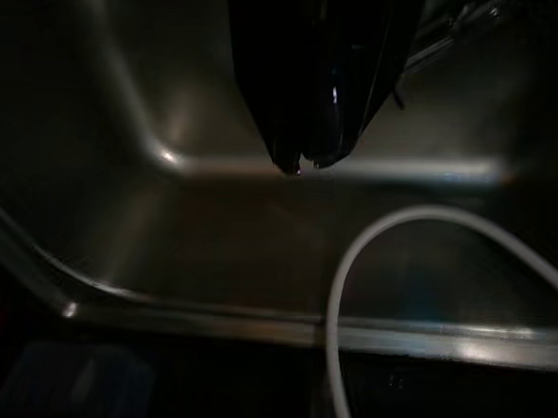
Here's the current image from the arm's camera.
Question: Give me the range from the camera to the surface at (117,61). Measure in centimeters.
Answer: 37.0

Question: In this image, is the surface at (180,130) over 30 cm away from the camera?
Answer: Yes.

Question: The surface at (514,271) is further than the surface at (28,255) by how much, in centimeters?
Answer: 4.8

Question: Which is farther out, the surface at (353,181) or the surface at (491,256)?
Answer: surface at (353,181)

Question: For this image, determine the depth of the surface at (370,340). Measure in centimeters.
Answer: 32.3

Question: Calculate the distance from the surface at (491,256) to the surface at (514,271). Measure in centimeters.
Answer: 2.2

